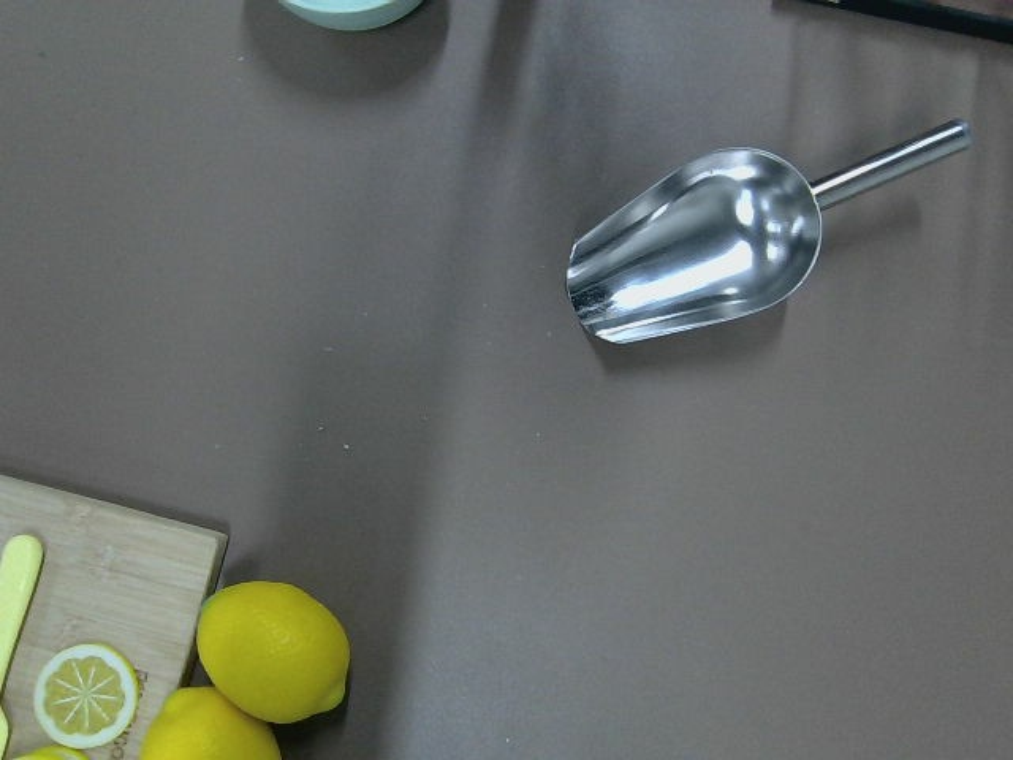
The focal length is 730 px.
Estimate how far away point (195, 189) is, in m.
0.467
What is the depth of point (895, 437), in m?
0.448
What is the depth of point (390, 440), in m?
0.450
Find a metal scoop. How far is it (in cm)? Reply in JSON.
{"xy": [719, 241], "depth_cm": 43.6}
